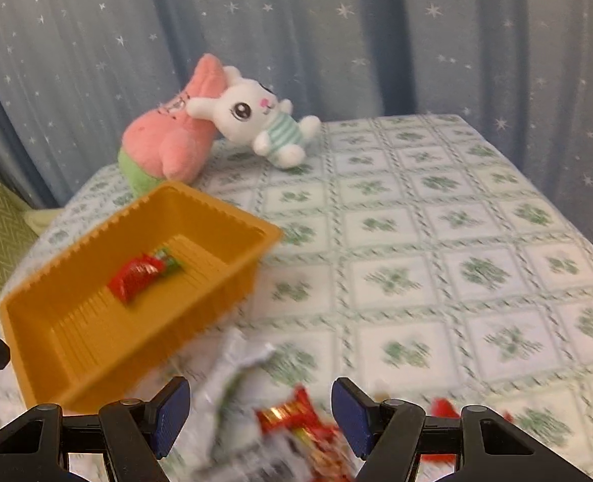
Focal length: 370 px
What is the distance between the camera and point (186, 21)? Tell me briefly. About 78.7 centimeters.
Find the distance between point (186, 21) and point (392, 271). Tell me briefly. Roughly 79.0 centimeters.
Please compare point (168, 303) and point (200, 455) and say which is nearer to the camera. Answer in a sentence. That's point (200, 455).
Compared with point (558, 373), is point (392, 271) closer to the camera? Write 1 for yes and 0 for no. 0
How far from the camera would you say point (361, 240) is? Answer in a sentence. I'd estimate 41.5 centimeters.
How far is point (115, 420) from me, looking through this camera? Tell me briefly. 7.4 centimeters or so.
Give the 3D distance separating point (558, 373) and point (115, 420). Tell me briefly. Estimated: 32.4 centimeters.
